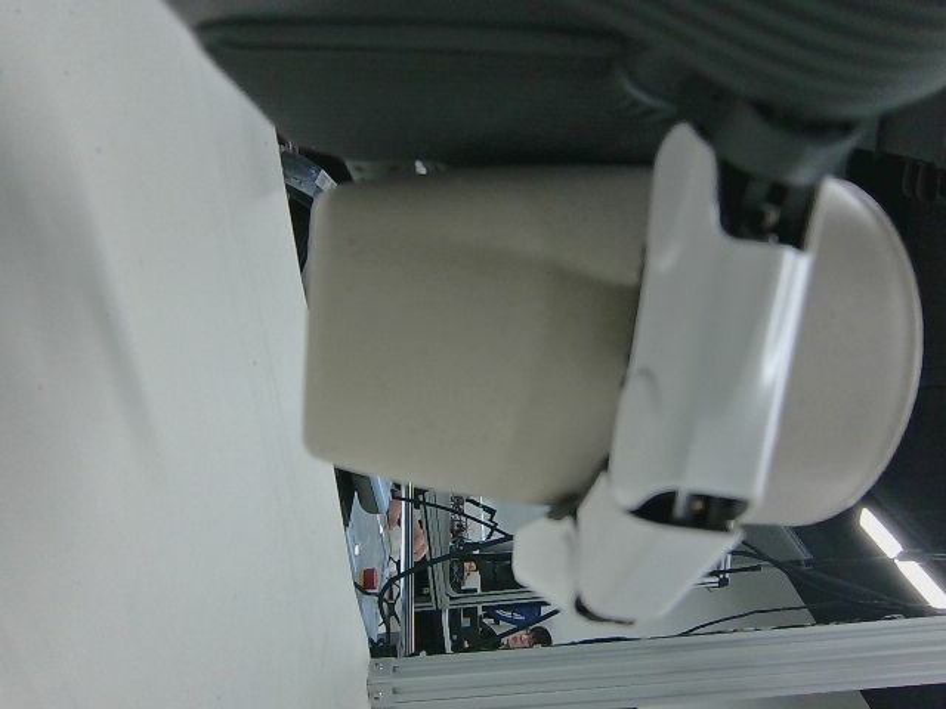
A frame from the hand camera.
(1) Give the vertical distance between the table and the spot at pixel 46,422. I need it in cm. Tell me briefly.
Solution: It's 0.0 centimetres up.
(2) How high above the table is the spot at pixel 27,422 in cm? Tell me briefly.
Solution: Its height is 0.0 centimetres.
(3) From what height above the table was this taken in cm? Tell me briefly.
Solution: The camera is at 14.4 centimetres.
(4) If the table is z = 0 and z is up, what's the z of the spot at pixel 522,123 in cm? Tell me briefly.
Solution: Its height is 15.1 centimetres.
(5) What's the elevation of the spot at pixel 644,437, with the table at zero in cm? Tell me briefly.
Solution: Its height is 16.2 centimetres.
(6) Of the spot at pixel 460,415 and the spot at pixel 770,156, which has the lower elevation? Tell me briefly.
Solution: It's the spot at pixel 460,415.
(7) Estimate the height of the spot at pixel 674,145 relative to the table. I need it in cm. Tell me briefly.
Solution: It's 16.6 centimetres up.
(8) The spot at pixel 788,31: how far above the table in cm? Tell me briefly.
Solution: It's 17.1 centimetres up.
